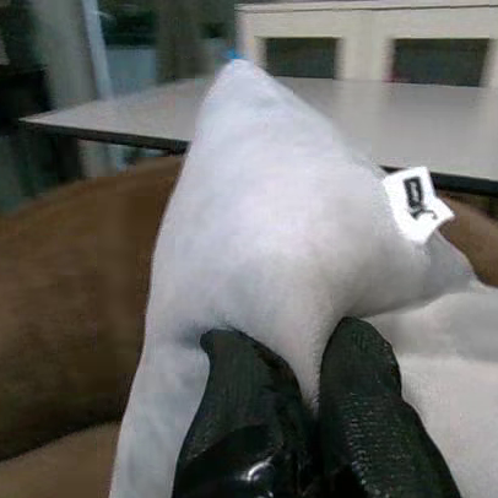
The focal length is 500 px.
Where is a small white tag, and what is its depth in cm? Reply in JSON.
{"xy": [418, 209], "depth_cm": 11.4}
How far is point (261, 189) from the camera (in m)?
0.106
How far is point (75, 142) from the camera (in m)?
0.975
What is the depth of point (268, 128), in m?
0.136
